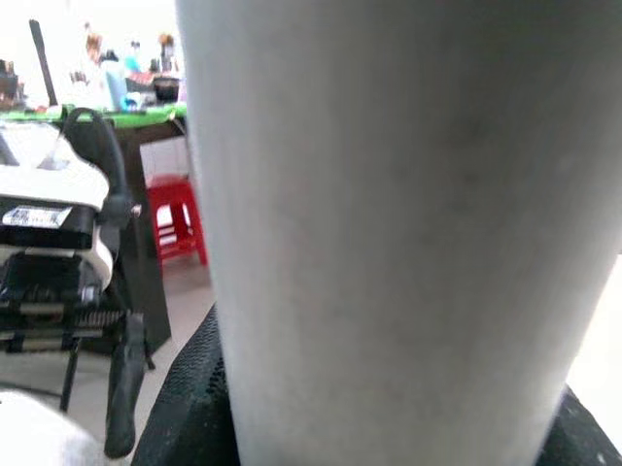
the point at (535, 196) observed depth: 0.044 m.
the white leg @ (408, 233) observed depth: 0.046 m.
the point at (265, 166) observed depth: 0.047 m.
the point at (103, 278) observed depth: 0.229 m.
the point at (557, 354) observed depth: 0.056 m.
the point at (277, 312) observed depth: 0.054 m.
